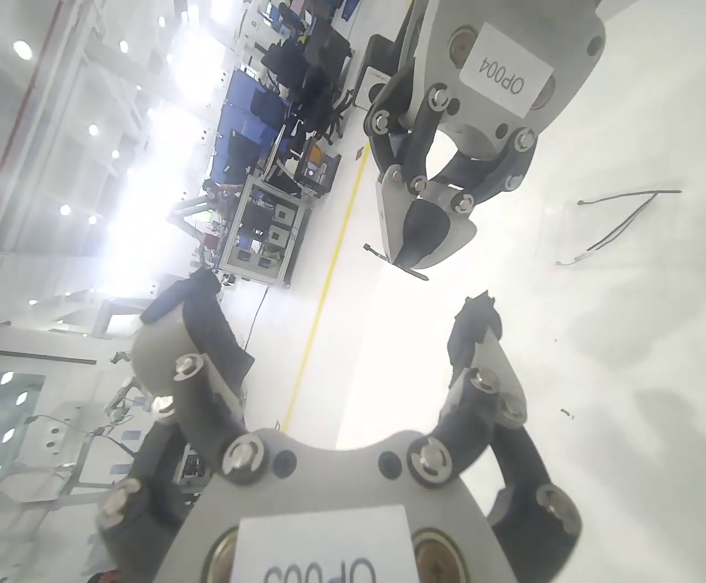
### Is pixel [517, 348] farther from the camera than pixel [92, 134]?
No.

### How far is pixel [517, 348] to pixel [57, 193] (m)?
6.78

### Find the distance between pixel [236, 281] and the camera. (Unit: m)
6.09

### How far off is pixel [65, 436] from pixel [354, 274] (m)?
5.37

